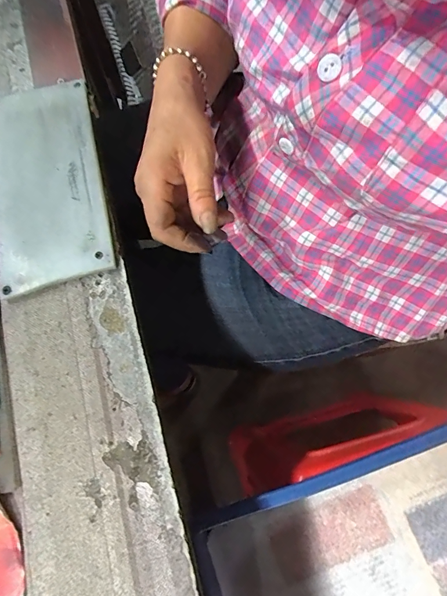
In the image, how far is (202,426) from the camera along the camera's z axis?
0.814m

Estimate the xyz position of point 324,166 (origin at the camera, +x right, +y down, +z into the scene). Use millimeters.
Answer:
(73, -95, 263)

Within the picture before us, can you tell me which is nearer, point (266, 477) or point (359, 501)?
point (359, 501)

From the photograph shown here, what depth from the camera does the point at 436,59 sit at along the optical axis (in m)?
0.182

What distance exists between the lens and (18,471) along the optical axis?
0.830 feet

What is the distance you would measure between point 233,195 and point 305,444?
511mm

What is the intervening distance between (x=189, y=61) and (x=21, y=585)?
1.330ft

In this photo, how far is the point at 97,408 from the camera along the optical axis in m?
0.265

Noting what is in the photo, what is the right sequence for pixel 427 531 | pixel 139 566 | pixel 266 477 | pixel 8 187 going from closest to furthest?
pixel 139 566, pixel 8 187, pixel 427 531, pixel 266 477

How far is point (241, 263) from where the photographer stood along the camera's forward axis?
0.398 metres

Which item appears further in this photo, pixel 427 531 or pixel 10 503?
pixel 427 531

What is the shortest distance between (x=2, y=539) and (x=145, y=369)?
0.473 feet

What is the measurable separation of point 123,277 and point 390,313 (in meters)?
0.277

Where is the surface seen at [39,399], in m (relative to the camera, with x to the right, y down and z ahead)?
(-0.136, 0.075, 0.267)

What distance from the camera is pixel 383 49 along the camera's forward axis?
20.9cm

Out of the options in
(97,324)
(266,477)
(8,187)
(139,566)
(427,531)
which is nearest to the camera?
(139,566)

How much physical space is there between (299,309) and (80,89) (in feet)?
0.997

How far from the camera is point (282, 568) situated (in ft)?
1.218

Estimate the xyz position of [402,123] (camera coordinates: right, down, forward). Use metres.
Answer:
(0.100, -0.097, 0.203)

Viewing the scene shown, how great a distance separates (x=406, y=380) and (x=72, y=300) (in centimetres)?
82.6

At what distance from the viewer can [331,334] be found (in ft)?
1.300

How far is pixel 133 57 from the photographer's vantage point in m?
1.155
